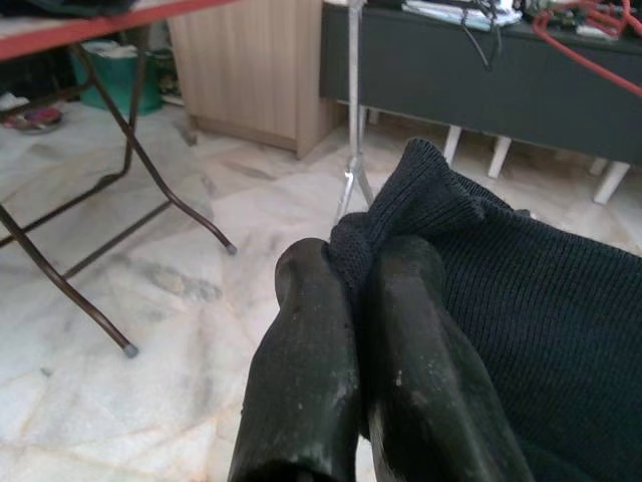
Compute the depth of point (185, 316) in camera coordinates. (Unit: meters) No need to be exact.
1.0

Tell me: point (298, 91) or point (134, 359), which is nearer the camera?
point (134, 359)

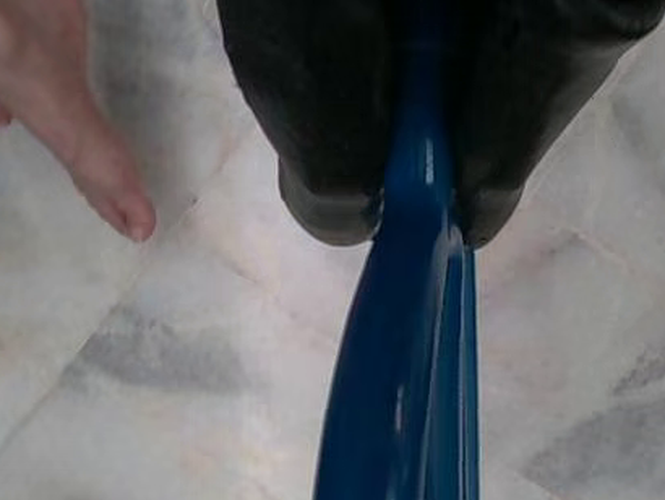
Compute the depth of point (552, 486) in camera coordinates. (Unit: meters) No need to be exact.
0.7

Tell me: point (109, 56) or point (411, 120), which is nearer the camera?
point (411, 120)

